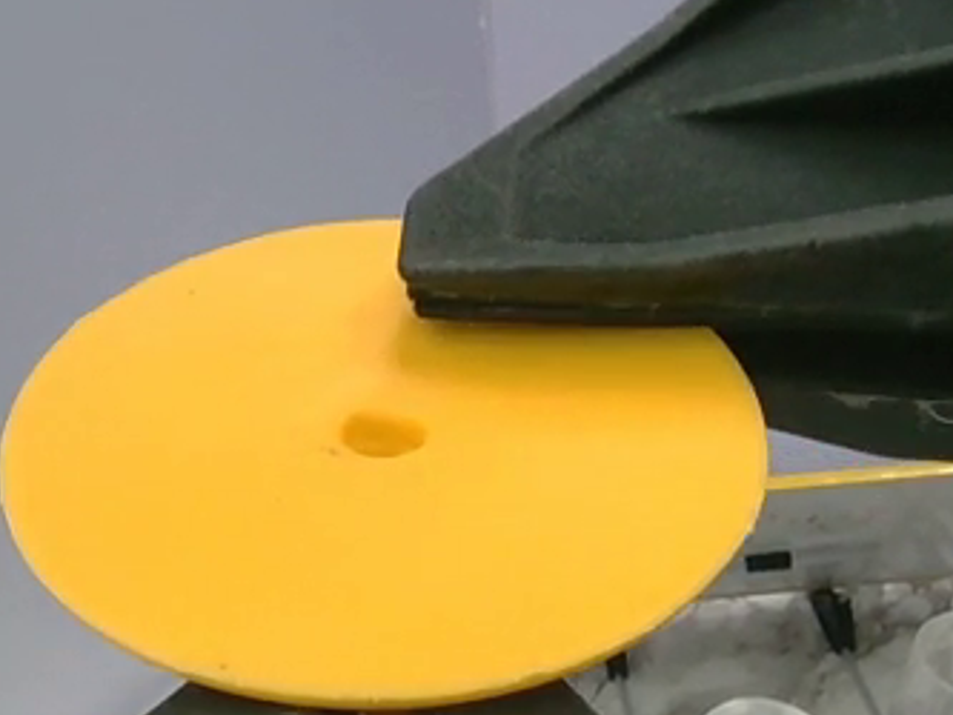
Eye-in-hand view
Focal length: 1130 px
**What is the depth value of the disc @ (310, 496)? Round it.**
Roughly 10 centimetres from the viewpoint.

